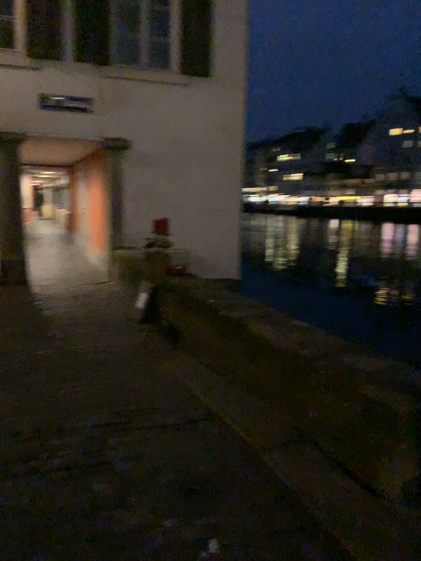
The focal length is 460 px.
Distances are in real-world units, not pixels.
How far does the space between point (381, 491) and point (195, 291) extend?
8.83 feet

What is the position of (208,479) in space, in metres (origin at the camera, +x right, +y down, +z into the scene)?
(-0.01, 1.04, 2.34)

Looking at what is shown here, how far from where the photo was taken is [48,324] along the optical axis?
497cm

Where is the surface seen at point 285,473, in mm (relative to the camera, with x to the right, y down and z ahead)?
(380, 1002, 2332)

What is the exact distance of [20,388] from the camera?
3.32 metres

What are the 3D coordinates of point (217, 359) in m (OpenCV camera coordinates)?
(0.06, 0.72, 3.90)

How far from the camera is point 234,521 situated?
6.65ft

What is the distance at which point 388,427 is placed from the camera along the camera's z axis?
2102 millimetres

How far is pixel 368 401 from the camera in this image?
220cm

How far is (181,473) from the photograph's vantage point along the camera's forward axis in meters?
2.38

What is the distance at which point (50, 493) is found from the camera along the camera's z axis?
213 centimetres

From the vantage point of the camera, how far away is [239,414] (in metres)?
2.98

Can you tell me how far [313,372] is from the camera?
8.60 feet

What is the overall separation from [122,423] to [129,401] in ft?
1.12

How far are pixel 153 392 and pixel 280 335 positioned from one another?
1055 millimetres

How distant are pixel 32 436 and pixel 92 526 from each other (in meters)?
0.91

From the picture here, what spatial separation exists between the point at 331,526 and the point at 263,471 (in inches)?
20.3
